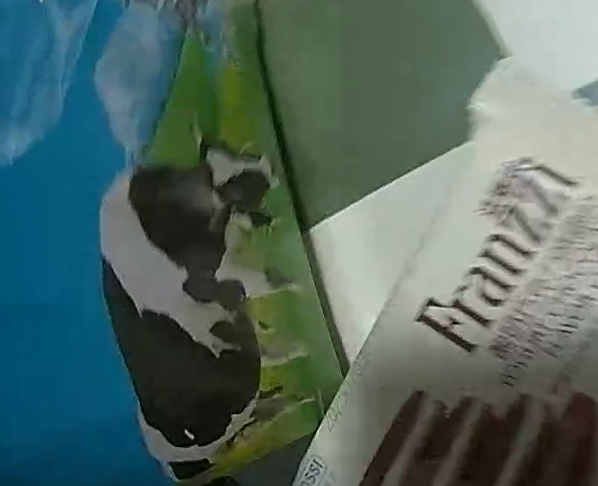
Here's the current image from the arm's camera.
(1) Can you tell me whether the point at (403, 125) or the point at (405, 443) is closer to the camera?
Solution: point at (405, 443)
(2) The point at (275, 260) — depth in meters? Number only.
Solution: 0.122
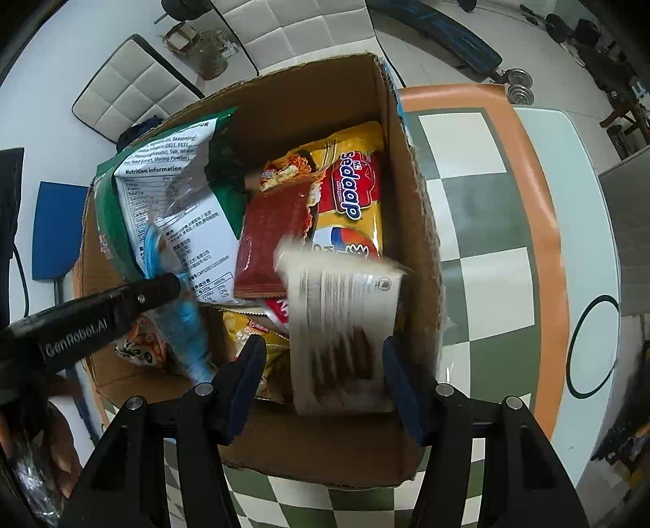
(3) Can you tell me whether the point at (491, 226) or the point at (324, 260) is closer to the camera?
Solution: point at (324, 260)
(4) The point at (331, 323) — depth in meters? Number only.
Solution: 0.140
